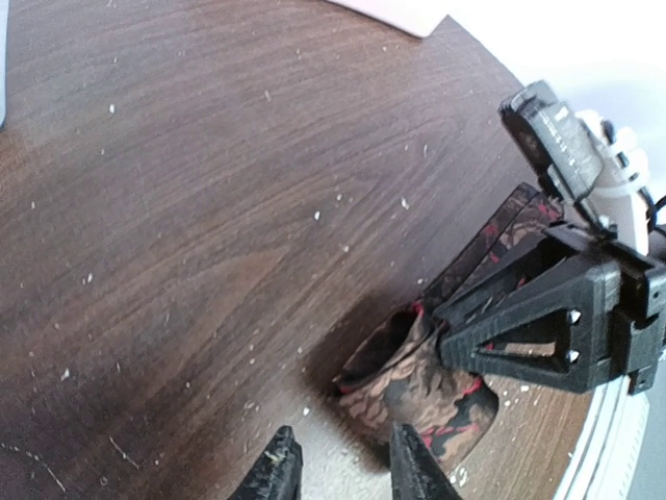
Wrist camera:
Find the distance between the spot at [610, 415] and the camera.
0.250 metres

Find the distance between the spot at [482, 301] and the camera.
0.174 metres

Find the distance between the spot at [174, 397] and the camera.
0.137 metres

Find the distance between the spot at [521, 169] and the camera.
0.328 metres

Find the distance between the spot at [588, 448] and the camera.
0.224 metres

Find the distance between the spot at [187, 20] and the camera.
0.230 metres

